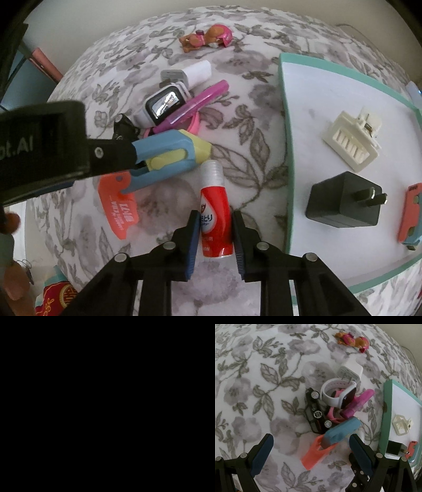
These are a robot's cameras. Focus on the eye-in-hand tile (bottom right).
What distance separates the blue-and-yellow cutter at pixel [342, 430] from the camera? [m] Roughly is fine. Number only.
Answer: 0.12
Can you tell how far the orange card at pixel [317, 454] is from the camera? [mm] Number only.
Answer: 118
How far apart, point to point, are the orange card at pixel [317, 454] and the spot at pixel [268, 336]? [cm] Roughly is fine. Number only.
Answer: 26
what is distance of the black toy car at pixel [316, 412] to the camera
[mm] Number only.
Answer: 137
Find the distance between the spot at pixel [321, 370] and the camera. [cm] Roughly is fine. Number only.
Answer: 18
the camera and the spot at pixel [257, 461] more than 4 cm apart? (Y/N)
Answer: Y
